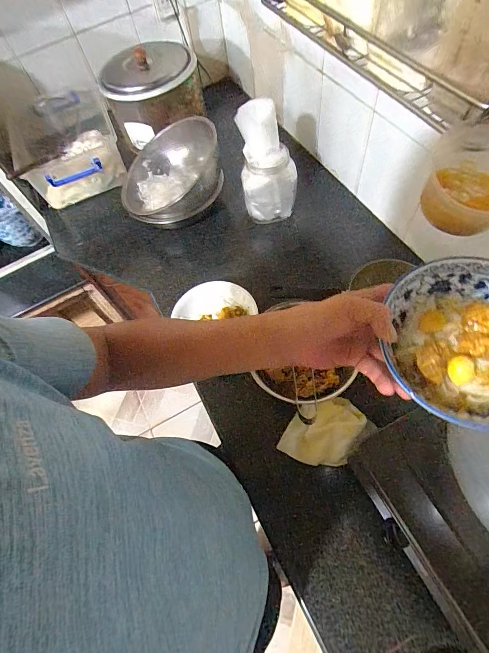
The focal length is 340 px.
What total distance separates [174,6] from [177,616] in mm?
1400

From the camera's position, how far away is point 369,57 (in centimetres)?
54.3

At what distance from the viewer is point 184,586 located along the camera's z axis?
0.844 ft

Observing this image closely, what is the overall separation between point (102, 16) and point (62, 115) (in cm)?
32.0

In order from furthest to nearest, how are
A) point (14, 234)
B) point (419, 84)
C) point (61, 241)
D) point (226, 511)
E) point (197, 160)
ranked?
point (14, 234)
point (61, 241)
point (197, 160)
point (419, 84)
point (226, 511)

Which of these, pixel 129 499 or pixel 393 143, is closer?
pixel 129 499

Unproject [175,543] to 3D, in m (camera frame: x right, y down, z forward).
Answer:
(-0.054, 0.169, 0.269)

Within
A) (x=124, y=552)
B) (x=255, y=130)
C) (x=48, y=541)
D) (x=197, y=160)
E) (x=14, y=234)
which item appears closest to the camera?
(x=48, y=541)

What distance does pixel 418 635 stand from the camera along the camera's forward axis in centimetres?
54.0

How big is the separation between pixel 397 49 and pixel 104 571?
69.4 centimetres

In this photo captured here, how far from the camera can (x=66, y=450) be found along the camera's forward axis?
22.5cm

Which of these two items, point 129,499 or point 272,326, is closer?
point 129,499

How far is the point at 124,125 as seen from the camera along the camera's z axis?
3.435 feet

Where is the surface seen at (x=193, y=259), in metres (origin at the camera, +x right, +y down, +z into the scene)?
(-0.141, -0.187, 0.963)

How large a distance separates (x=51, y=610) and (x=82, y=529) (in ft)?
0.12

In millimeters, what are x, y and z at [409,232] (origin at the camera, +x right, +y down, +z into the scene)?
(406, -232, 849)

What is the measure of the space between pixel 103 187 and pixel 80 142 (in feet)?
0.56

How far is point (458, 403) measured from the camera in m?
0.34

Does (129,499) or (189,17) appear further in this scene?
(189,17)

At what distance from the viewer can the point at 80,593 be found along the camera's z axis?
188 mm

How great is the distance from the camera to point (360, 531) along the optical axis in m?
0.60

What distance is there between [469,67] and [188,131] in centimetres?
68.7

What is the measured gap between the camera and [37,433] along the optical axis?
220mm
